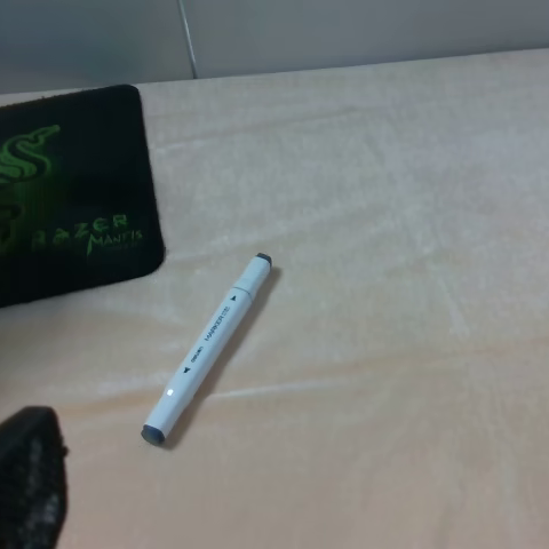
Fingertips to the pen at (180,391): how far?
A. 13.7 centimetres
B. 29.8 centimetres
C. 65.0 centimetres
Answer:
B.
